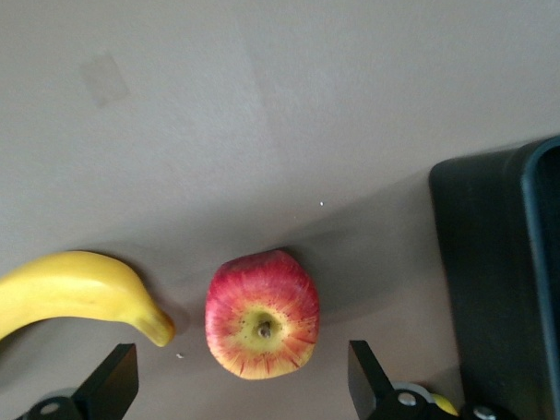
To get the apple sliding toward the banana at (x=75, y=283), which side of it do I hit, right or left, camera view?
right

If the image were flipped left-to-right, on which side of the banana would the apple be, right or left?
left

